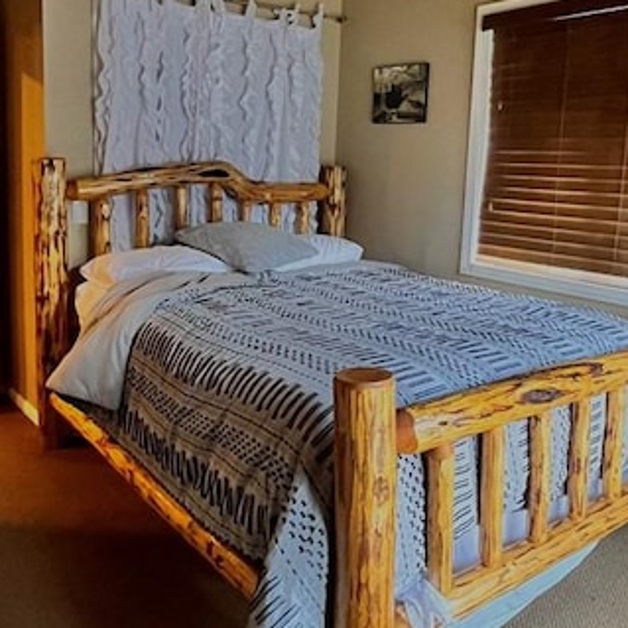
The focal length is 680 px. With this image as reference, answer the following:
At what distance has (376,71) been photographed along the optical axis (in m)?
3.70

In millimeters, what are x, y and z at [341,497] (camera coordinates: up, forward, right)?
(-357, 1378, 60)

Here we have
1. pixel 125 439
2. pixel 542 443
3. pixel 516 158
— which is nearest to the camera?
pixel 542 443

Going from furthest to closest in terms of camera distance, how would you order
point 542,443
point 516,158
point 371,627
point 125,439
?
point 516,158 → point 125,439 → point 542,443 → point 371,627

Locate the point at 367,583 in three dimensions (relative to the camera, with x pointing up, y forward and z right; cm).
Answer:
(-53, 139, 11)

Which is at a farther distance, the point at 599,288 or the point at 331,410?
the point at 599,288

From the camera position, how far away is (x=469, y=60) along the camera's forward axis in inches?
127

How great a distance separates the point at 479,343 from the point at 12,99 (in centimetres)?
275

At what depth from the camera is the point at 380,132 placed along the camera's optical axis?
147 inches

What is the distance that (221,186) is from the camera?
3.51 meters

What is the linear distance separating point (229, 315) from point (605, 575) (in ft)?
5.00

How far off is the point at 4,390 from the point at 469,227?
2.63 m

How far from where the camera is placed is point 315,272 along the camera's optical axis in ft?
10.3

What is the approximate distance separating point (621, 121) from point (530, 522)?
1759mm

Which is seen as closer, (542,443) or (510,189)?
(542,443)

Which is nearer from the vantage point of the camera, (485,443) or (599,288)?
(485,443)

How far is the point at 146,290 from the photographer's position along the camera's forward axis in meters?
2.68

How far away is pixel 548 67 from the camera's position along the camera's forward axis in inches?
115

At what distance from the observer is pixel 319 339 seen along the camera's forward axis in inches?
81.4

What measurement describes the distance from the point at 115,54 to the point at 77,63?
6.7 inches

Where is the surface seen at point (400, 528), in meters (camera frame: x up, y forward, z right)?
(-0.46, 1.49, 0.19)

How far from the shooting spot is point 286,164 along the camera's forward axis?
377 centimetres

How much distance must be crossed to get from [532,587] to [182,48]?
110 inches
